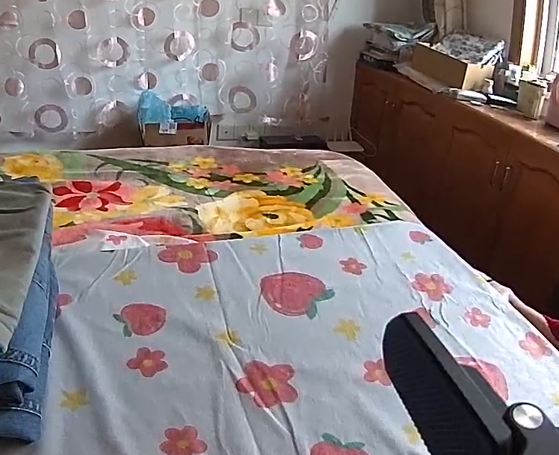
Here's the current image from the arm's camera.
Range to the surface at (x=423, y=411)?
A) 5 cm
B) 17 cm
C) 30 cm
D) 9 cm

D

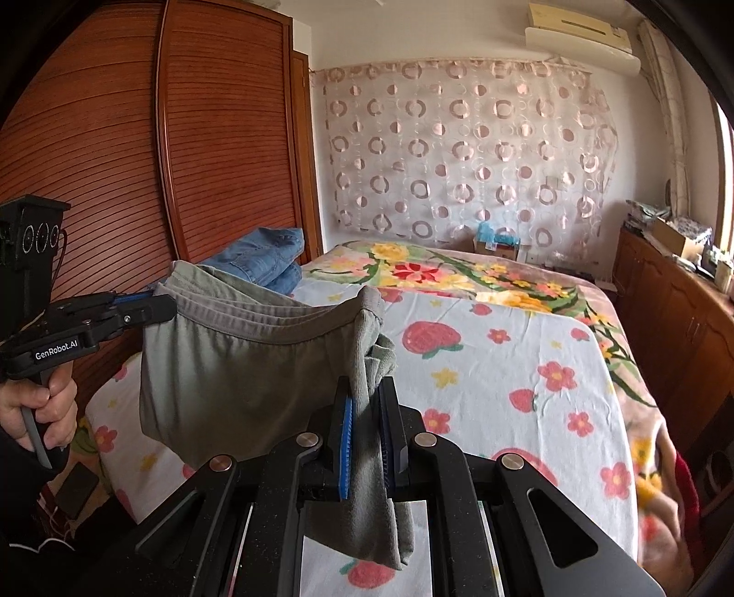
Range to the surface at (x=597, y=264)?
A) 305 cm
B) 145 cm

B

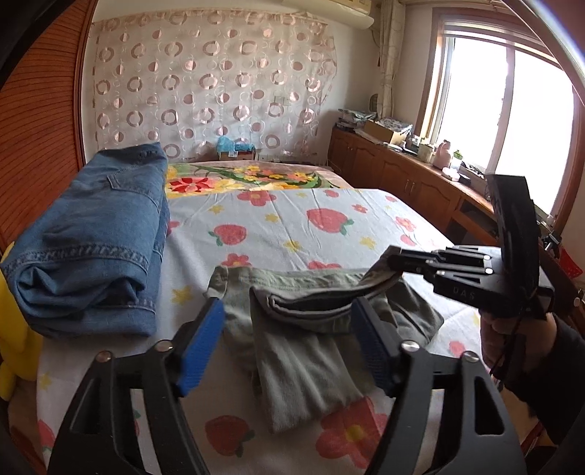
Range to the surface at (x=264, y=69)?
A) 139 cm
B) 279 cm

A

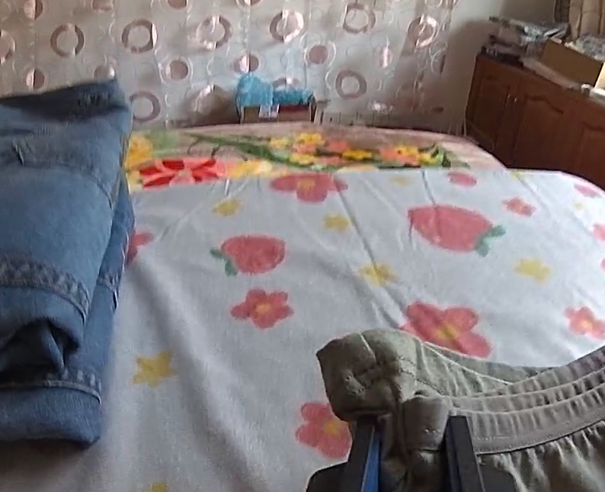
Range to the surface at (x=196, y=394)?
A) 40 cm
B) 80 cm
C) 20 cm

C

